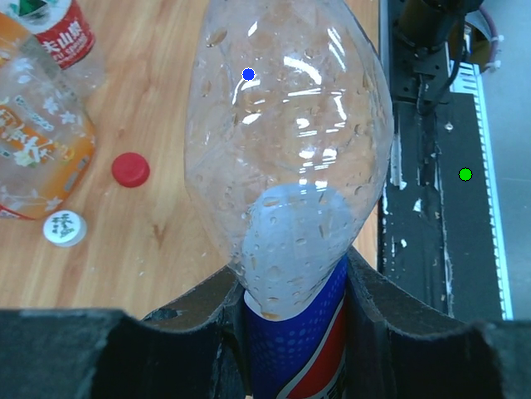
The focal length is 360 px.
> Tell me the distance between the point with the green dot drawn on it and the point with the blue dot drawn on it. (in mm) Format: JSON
{"value_mm": 365}
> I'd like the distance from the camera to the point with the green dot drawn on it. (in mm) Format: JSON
{"value_mm": 366}
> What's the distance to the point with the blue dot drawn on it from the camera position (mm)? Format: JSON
{"value_mm": 74}
